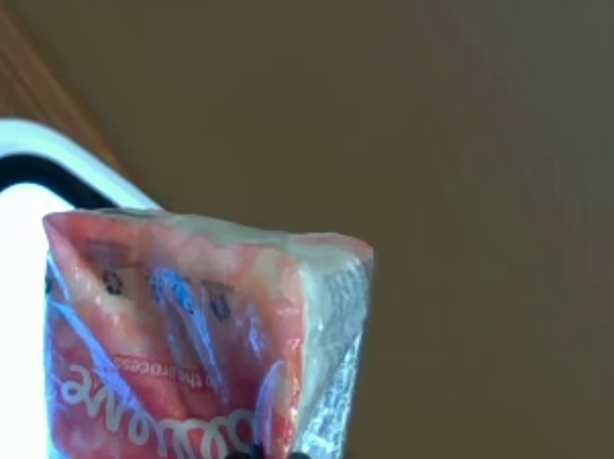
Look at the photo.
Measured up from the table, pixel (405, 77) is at 13 centimetres.
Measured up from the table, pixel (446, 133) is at 13 centimetres.
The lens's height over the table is 20 centimetres.
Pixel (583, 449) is 12 centimetres above the table.
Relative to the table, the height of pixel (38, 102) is 0 centimetres.
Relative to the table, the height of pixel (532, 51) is 17 centimetres.
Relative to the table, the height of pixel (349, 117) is 10 centimetres.
